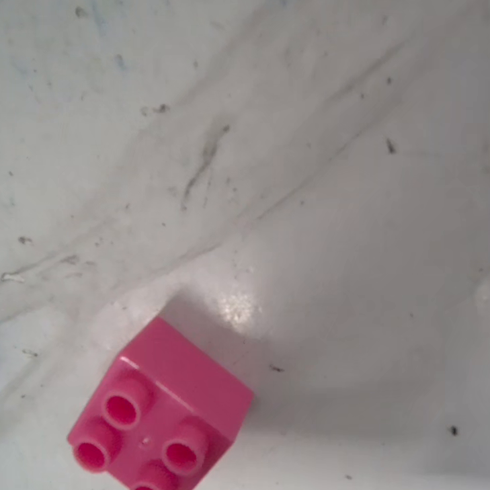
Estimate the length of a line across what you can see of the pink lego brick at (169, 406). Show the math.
Physical size: about 3.5 cm
Endpoints: (114, 476), (209, 357)
Apparent size = sqrt((209 - 114)^2 + (476 - 357)^2) = 152 px
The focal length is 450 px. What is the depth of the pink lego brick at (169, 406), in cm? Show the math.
Depth = focal length * physical size / apparent size = 450 * 3.5 / 152 = 10.4 cm
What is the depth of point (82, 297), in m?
0.117
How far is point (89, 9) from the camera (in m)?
0.092
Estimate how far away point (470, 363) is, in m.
0.102
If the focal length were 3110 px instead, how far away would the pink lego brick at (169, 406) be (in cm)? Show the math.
Depth = focal length * physical size / apparent size = 3110 * 3.5 / 152 = 71.6 cm
